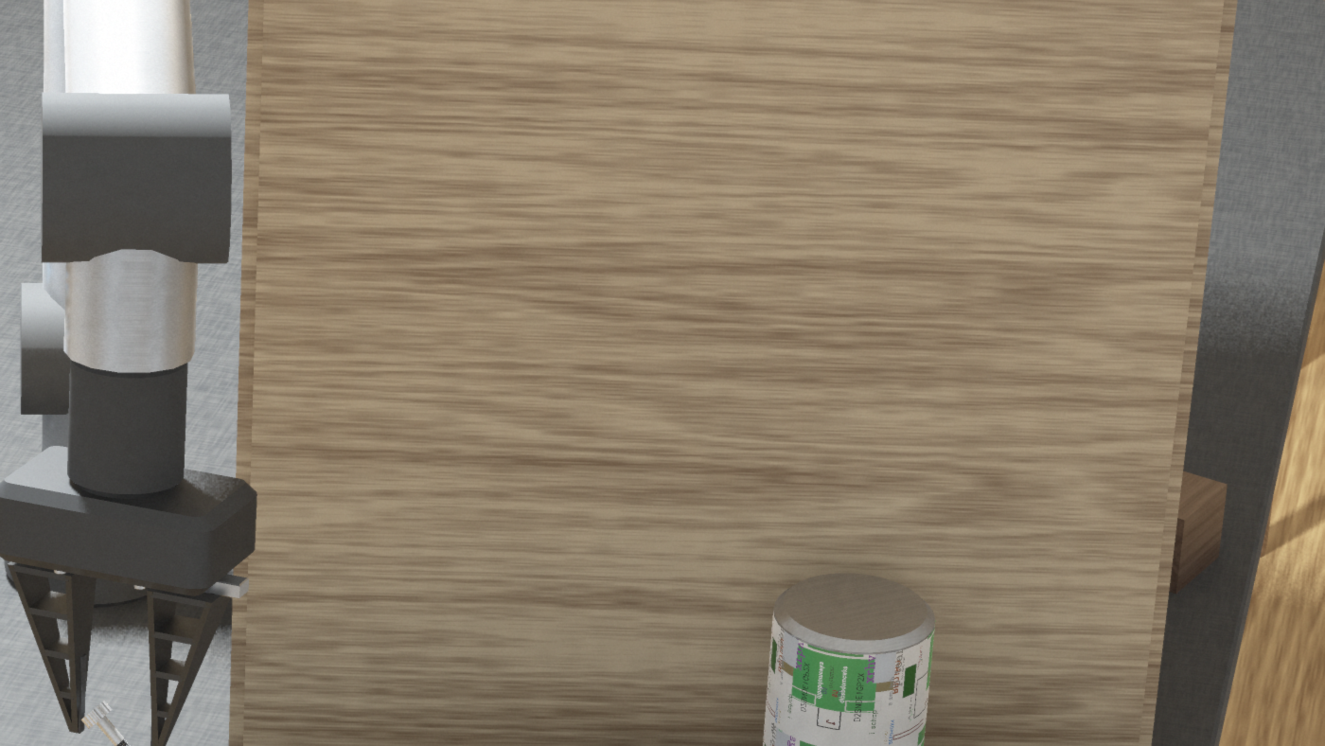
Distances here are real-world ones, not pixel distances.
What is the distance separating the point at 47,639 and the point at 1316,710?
2.147m

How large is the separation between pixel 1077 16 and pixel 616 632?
0.366 meters

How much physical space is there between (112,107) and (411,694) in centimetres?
51.9

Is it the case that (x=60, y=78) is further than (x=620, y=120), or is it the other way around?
(x=60, y=78)

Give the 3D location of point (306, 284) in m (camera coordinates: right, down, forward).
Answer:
(-0.160, -0.040, 2.241)

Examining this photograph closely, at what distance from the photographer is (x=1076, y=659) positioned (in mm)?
2347

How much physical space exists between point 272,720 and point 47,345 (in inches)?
8.83

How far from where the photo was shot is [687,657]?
7.657 ft

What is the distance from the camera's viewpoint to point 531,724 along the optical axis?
2344 millimetres

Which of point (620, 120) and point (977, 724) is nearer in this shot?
point (620, 120)

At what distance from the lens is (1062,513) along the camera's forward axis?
7.591 feet

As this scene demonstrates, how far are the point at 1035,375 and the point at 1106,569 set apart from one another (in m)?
0.107

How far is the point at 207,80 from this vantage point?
10.184ft

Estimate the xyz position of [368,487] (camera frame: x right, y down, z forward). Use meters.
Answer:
(-0.135, 0.052, 2.286)

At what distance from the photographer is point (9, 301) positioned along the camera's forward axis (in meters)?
2.788

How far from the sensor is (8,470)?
102.27 inches

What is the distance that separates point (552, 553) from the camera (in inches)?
90.80

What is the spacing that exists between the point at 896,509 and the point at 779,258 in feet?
0.459

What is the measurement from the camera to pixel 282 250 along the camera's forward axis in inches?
87.93

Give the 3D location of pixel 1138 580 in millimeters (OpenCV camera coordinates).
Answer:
(222, 97, 2331)
